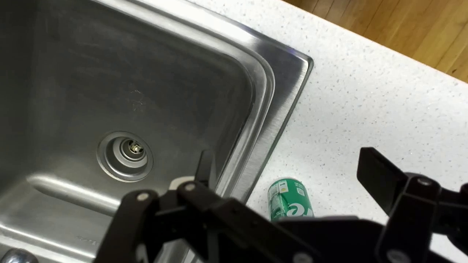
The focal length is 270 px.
> So to get the drain located at x=124, y=152 to the green can located at x=288, y=197, are we moving it closer to the camera or farther from the camera?
A. closer
B. farther
A
> Would a 0.06 meters gap between the fingers be too small for the drain located at x=124, y=152?
A. No
B. Yes
B
> Going by the image alone, is the basin located at x=143, y=82 on the right or the left of the green can located at x=288, y=197?
A. right
B. left
B
> Which horizontal direction does the green can located at x=288, y=197 take toward the drain located at x=124, y=152 in this image, right or left?
A. left
B. right
A
> Picture-wise, does getting the drain located at x=124, y=152 to the basin located at x=143, y=82 require moving it down or up?
A. down
B. up
B
